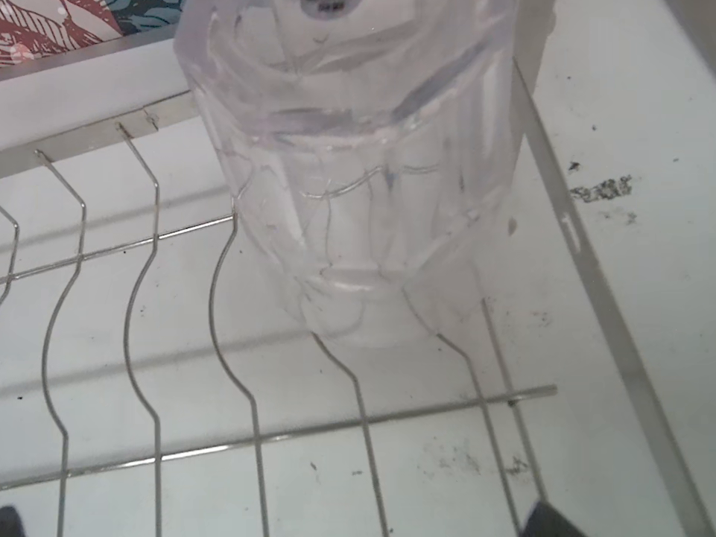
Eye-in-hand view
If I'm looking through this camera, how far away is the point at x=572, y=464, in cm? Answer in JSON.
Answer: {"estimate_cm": 19.4}
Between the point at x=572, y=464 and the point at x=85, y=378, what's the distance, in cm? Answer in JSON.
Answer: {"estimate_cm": 20.1}
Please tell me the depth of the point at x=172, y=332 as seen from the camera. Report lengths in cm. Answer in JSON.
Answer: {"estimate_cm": 22.1}
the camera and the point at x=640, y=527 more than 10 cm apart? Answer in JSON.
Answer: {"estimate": true}
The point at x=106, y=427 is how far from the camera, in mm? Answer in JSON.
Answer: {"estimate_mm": 209}
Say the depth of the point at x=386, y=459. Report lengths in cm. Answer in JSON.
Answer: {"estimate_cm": 19.8}
